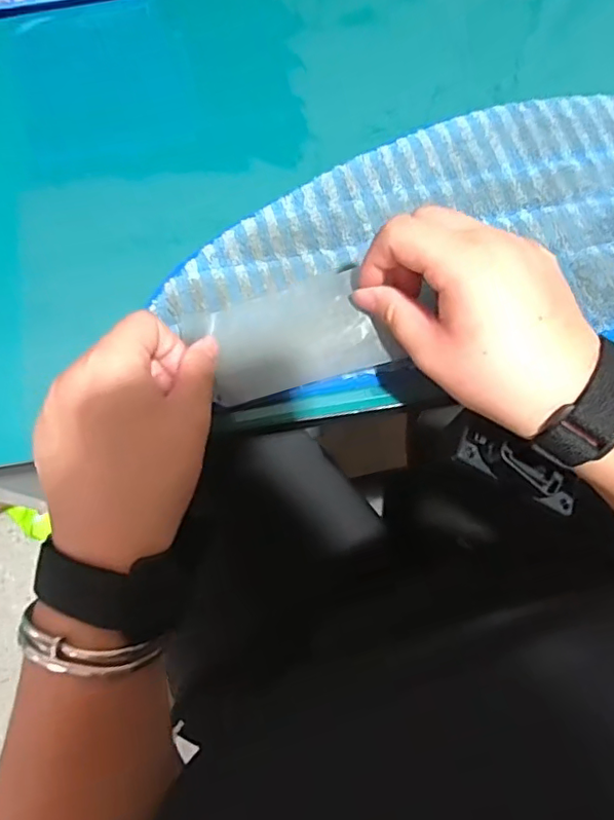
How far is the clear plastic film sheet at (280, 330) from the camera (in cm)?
30.2
